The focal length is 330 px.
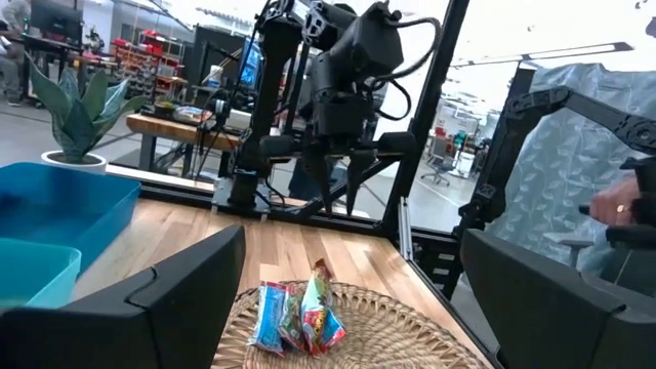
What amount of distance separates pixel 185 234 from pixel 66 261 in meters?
0.245

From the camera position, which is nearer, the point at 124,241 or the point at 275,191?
the point at 124,241

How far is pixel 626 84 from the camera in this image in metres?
2.039

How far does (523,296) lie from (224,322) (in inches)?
3.06

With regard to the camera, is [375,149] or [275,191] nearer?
[375,149]

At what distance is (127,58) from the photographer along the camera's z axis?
393.8cm

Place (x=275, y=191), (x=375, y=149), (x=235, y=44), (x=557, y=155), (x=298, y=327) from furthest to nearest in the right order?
(x=235, y=44) → (x=557, y=155) → (x=275, y=191) → (x=375, y=149) → (x=298, y=327)

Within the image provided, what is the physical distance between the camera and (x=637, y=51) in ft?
11.812

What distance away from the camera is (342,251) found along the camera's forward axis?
27.19 inches

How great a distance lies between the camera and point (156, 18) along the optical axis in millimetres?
4032

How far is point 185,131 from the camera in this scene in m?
1.687

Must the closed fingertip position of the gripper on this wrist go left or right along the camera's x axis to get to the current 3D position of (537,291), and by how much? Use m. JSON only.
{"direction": "right", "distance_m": 0.037}

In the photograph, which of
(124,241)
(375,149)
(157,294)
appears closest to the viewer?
(157,294)

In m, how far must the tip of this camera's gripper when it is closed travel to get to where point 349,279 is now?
0.494

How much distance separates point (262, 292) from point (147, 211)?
13.78 inches

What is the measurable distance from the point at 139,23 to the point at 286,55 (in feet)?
14.571

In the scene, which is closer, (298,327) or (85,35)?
(298,327)

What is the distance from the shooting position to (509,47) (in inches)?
171.94

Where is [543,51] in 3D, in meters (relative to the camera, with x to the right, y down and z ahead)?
(2.707, -1.718, 4.176)

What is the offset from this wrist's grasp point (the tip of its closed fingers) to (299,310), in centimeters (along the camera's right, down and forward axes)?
(-4.8, 13.2, 29.6)

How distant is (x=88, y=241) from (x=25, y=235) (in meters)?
0.142

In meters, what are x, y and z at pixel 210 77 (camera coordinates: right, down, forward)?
(-1.268, -1.155, 3.488)

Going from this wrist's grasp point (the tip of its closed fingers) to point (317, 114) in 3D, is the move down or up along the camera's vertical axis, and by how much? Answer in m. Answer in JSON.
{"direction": "up", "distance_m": 0.105}

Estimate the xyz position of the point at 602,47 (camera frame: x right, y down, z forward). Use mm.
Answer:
(3140, -1611, 3799)

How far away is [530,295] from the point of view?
0.252 ft

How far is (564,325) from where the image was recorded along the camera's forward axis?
68mm

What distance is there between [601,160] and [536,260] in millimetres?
2644
